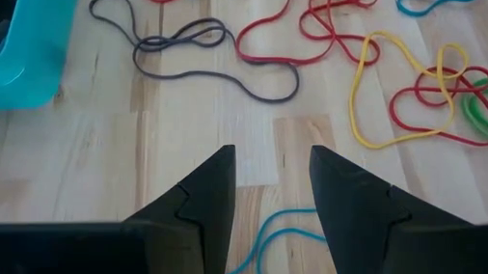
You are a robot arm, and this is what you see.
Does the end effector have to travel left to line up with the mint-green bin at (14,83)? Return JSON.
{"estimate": true}
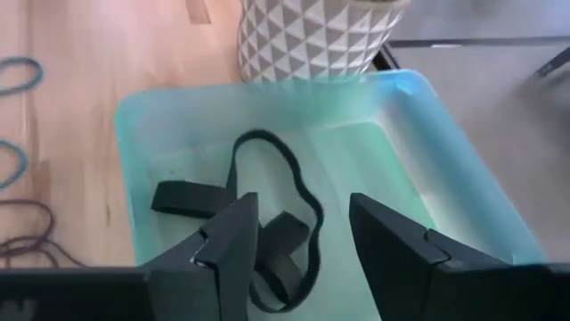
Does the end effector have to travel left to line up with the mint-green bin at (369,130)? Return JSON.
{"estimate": false}
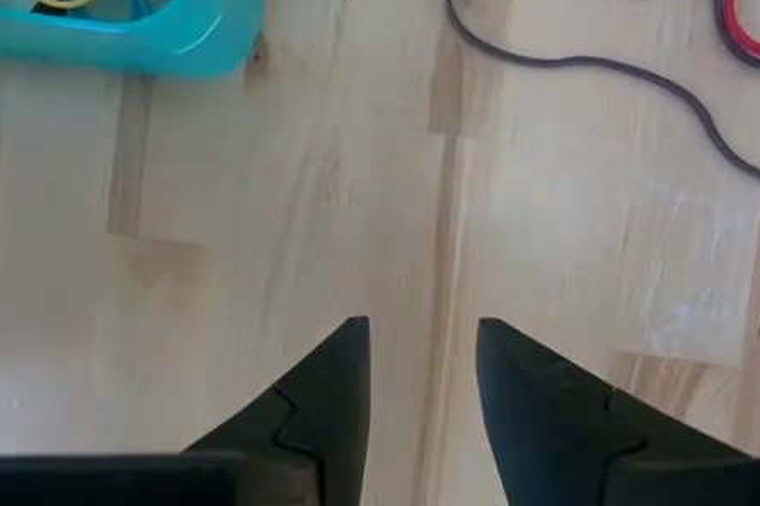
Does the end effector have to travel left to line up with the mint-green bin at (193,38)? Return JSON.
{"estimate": true}
